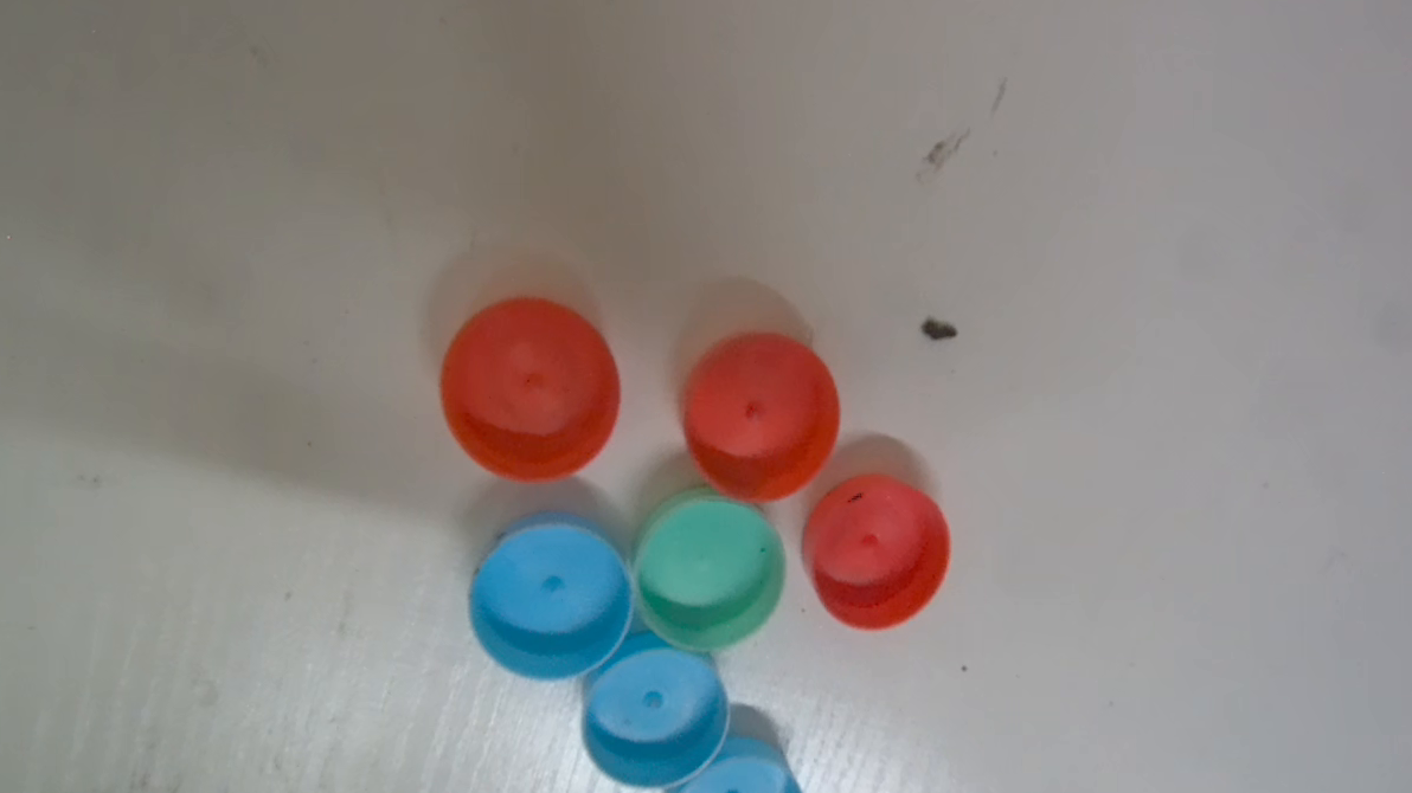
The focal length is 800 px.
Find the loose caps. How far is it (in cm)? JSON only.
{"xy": [652, 710], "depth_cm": 14.5}
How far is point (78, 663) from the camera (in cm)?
12.3
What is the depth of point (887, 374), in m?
0.139
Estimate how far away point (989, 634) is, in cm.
16.0
